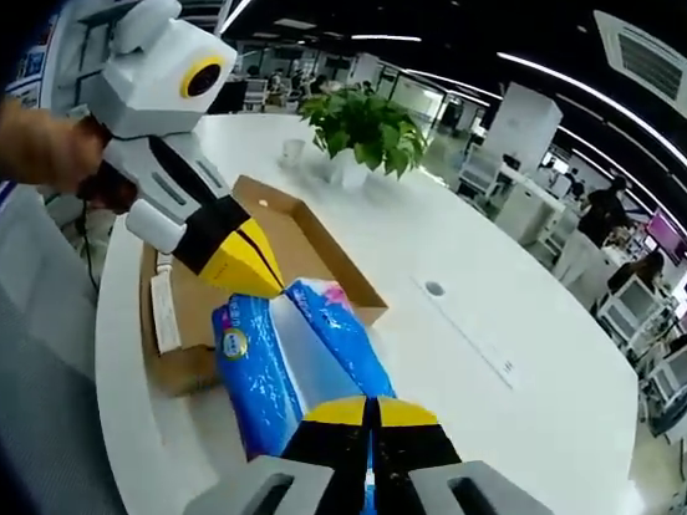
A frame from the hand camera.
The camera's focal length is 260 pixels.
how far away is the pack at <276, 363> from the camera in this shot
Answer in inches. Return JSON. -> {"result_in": 5.0}
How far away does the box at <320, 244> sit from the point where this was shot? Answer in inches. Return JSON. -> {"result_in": 18.5}
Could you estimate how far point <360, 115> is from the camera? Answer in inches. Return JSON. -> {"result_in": 23.7}
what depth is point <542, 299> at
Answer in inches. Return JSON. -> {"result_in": 22.9}
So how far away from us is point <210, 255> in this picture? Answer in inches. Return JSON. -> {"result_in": 4.8}
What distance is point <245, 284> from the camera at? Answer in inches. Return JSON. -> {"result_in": 5.4}
